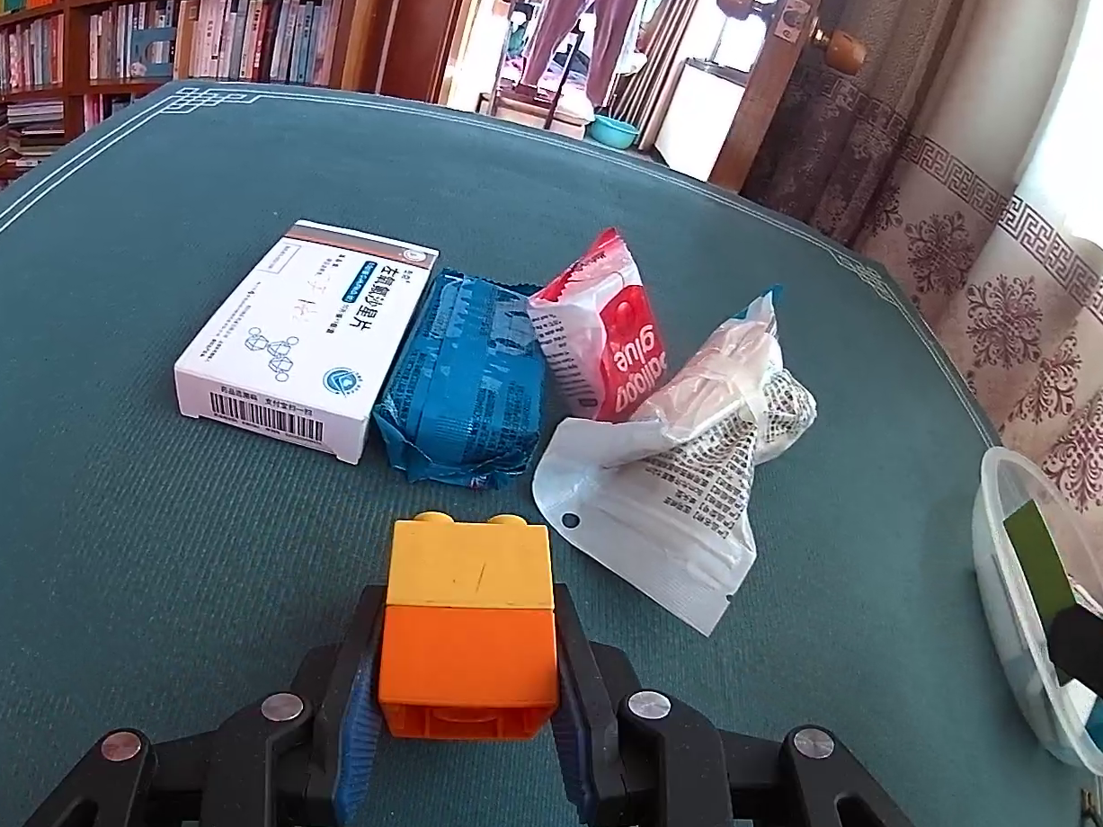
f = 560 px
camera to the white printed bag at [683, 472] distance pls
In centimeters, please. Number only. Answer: 15.6
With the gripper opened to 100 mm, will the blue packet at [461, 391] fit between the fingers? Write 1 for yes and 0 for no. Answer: 1
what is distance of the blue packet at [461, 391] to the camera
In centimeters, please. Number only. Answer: 16.3
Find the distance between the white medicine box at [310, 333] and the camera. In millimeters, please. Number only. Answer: 167
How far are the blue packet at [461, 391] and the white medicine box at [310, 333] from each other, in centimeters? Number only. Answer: 5.2
